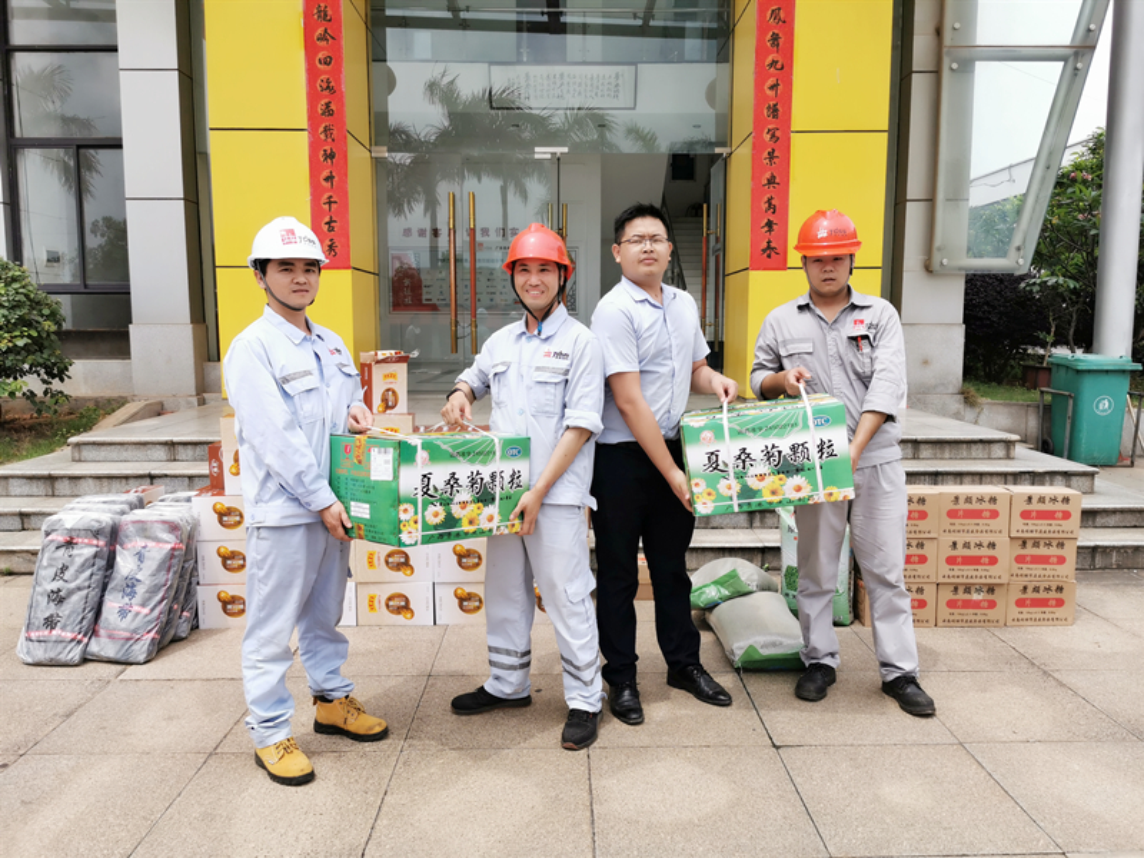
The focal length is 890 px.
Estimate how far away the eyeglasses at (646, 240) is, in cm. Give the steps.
Opposite edges: (618, 242), (668, 242)
Actual span ≈ 16.7 cm
Span in the image = 668 − 618 = 50 px
Distance from the camera = focal length × actual span / span in the image = 890 × 16.7 / 50 = 297.3 cm
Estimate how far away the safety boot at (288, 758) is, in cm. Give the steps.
Opposite edges: (258, 765), (301, 751)
Actual span ≈ 13.9 cm
Span in the image = √((301 − 258)² + (765 − 751)²) = 45 px
Distance from the camera = focal length × actual span / span in the image = 890 × 13.9 / 45 = 274.9 cm
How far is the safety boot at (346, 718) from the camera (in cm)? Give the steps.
Opposite edges: (315, 711), (387, 725)
Actual span ≈ 24.3 cm
Span in the image = √((387 − 315)² + (725 − 711)²) = 73 px
Distance from the camera = focal length × actual span / span in the image = 890 × 24.3 / 73 = 296.3 cm
